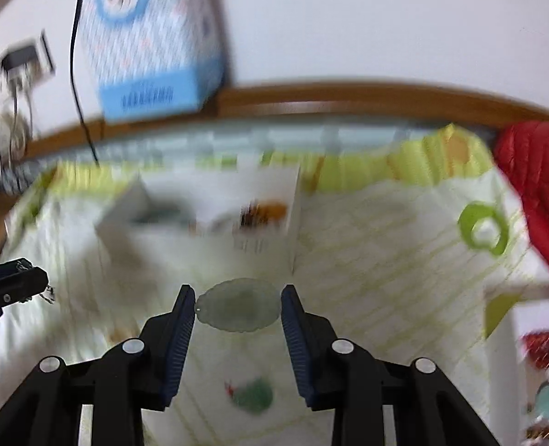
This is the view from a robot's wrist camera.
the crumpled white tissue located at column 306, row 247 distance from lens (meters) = No crumpled white tissue visible.
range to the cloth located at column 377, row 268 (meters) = 0.21
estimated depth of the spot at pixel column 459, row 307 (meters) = 0.17
